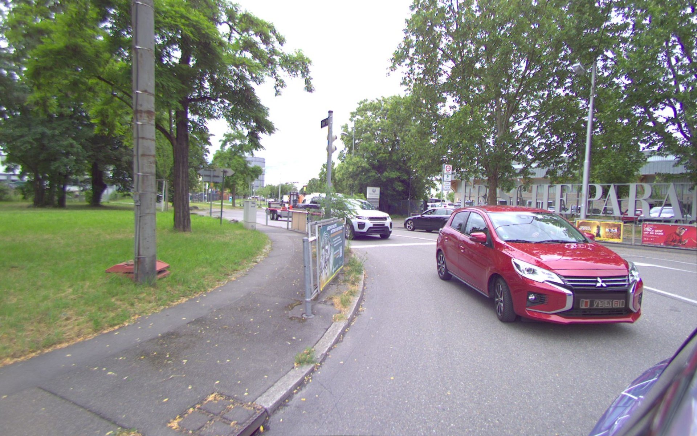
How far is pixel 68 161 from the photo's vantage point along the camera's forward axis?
65.1ft

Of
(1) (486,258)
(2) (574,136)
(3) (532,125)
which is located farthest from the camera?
(2) (574,136)

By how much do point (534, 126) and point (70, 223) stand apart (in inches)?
1036

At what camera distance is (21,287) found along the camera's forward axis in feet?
15.1

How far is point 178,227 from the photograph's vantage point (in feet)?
38.8

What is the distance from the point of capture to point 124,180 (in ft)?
105

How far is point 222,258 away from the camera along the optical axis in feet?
23.3

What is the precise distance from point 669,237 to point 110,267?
19.1 meters

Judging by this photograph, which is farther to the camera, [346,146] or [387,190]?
[346,146]

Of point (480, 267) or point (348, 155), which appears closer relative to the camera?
point (480, 267)

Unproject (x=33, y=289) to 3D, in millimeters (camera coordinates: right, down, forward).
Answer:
(-4034, 942, 4687)

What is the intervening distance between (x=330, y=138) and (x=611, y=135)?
20.4 meters

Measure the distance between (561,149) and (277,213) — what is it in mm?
22275

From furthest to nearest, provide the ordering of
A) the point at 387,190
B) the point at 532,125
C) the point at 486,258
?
the point at 387,190
the point at 532,125
the point at 486,258

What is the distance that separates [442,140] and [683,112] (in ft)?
49.2

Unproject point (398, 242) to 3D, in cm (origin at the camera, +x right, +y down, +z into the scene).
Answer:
(197, 98, 1298)

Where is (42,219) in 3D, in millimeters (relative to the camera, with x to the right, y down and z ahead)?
(-10500, 201, 12561)

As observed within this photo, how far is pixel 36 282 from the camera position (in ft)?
16.4

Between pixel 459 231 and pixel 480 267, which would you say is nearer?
pixel 480 267

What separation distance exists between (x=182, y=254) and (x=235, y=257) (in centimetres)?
99

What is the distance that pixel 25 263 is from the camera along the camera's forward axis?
5995 mm

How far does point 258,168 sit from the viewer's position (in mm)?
63636

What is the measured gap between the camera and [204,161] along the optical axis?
44.7m
